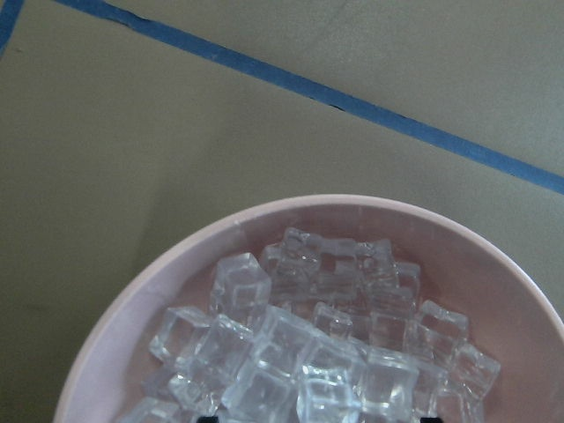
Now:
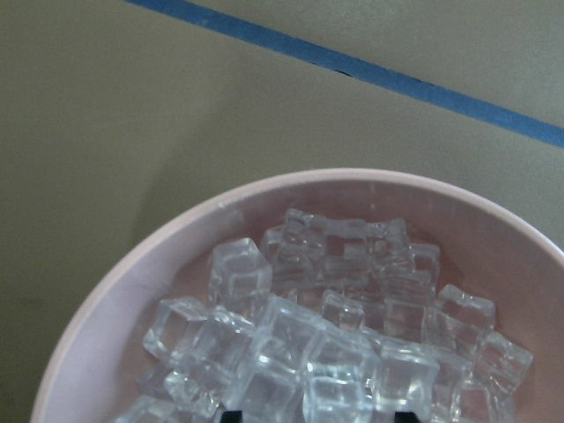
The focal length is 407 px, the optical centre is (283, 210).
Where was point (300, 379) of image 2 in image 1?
[294, 382]
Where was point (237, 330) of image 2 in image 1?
[240, 337]
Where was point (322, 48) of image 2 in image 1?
[318, 84]
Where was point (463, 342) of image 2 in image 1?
[439, 352]
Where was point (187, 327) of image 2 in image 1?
[192, 333]
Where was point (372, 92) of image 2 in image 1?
[362, 125]
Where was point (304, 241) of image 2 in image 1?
[303, 257]
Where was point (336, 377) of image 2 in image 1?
[327, 379]
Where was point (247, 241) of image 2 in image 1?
[248, 255]
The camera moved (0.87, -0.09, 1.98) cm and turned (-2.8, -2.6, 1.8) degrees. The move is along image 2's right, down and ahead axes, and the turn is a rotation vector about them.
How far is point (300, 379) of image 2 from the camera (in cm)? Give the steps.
In image 1: (294, 382)
Lens distortion: small
Corrected for the turn = (294, 382) rotated by (2.8, 2.6, -1.8) degrees = (317, 359)
Disparity in y = 359 - 379 = -20 px
Pixels from centre = 359 - 210 = 149 px
Depth = (focal length · move down - pixels from centre · move ahead) / disparity = (407 · (-0.09) - 149 · 1.98) / (-20) = (-36.63 - 295.02) / (-20) = -331.65 / (-20) = 16.6 cm
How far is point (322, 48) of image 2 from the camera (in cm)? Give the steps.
In image 1: (318, 84)
Lens distortion: small
Corrected for the turn = (318, 84) rotated by (2.8, 2.6, -1.8) degrees = (333, 60)
Disparity in y = 60 - 48 = 12 px
Pixels from centre = 60 - 210 = -150 px
Depth = (focal length · move down - pixels from centre · move ahead) / disparity = (407 · (-0.09) - (-150) · 1.98) / 12 = (-36.63 - (-297)) / 12 = 260.37 / 12 = 21.7 cm
